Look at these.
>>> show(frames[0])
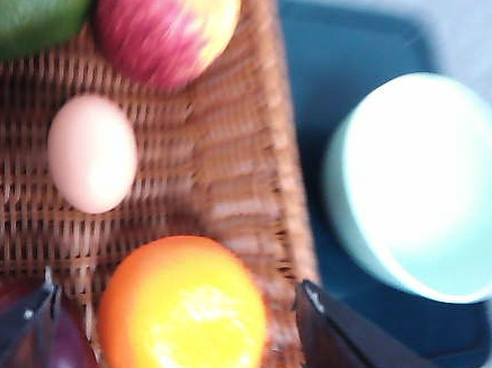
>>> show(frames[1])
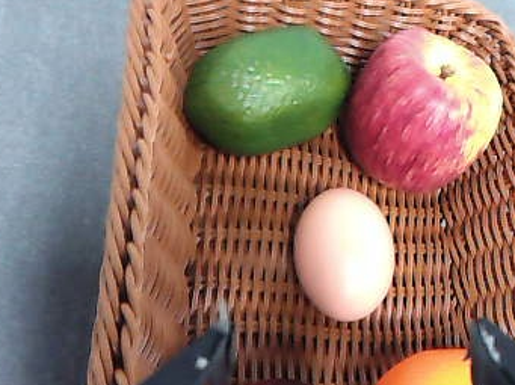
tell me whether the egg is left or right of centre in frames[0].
left
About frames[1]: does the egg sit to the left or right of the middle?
right
